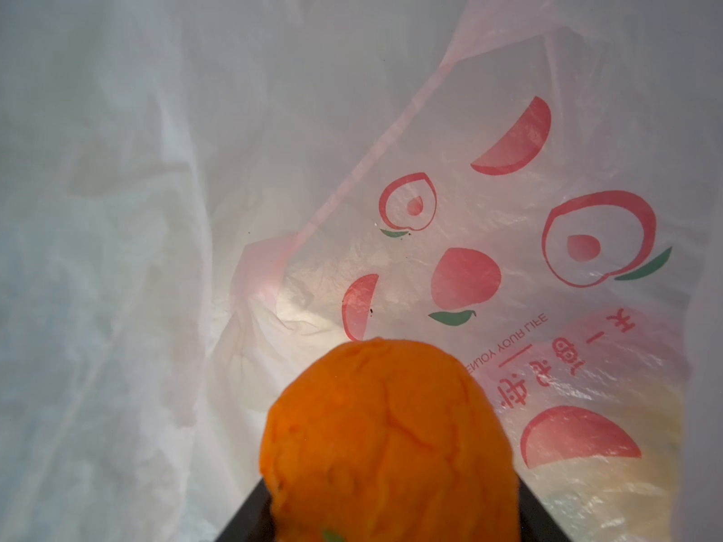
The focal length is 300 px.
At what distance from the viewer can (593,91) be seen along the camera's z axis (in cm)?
23.3

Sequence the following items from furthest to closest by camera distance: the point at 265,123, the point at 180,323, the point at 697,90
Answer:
the point at 180,323
the point at 265,123
the point at 697,90

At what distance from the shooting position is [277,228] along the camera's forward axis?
1.048 ft

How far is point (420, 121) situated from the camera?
0.894 feet

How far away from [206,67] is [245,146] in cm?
8.5

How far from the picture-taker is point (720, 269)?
216 mm

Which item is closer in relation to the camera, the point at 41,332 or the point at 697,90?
the point at 697,90

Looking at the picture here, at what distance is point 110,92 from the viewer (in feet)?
1.191

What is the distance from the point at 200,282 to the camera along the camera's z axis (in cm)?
34.9

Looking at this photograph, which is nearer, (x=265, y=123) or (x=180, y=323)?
(x=265, y=123)

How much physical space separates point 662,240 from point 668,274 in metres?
0.027

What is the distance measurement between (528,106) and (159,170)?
37.2 cm

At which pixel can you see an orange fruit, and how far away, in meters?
(390, 436), 0.063 meters

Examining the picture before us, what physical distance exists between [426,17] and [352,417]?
0.313 metres

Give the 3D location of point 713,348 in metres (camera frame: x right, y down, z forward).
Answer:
(0.280, 0.057, 0.218)

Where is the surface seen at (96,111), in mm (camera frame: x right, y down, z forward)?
(-293, -166, 371)

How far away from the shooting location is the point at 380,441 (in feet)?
0.206

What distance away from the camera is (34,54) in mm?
389
